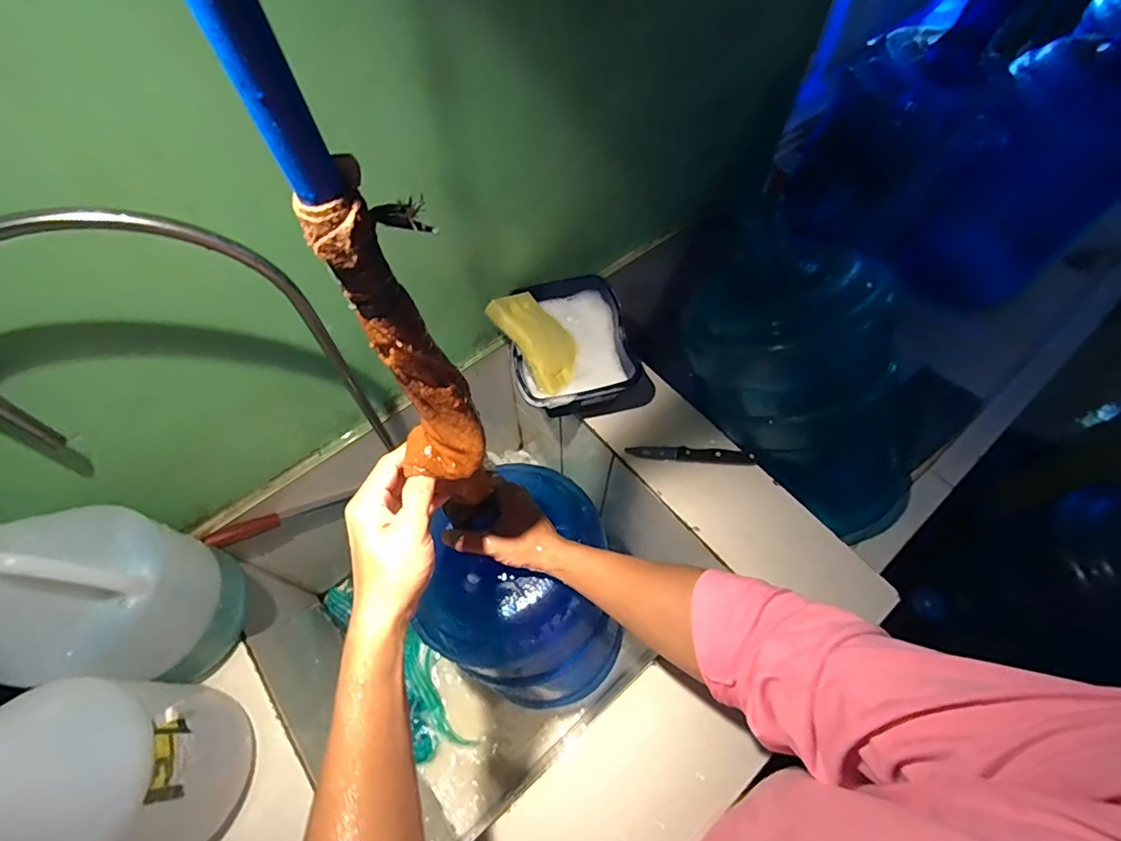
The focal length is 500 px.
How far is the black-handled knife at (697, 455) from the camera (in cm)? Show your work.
Edges: (624, 451), (755, 459)
Physical size across the view ~ 17.6 cm
Apparent size = sqrt((755 - 624)**2 + (459 - 451)**2) = 131 px
Distance from the camera = focal length * physical size / apparent size = 500 * 17.6 / 131 = 67.2 cm
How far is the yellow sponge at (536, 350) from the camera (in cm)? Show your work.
Edges: (496, 298), (561, 392)
Physical size across the view ~ 15.6 cm
Apparent size = sqrt((561 - 496)**2 + (392 - 298)**2) = 114 px
Distance from the camera = focal length * physical size / apparent size = 500 * 15.6 / 114 = 68.4 cm
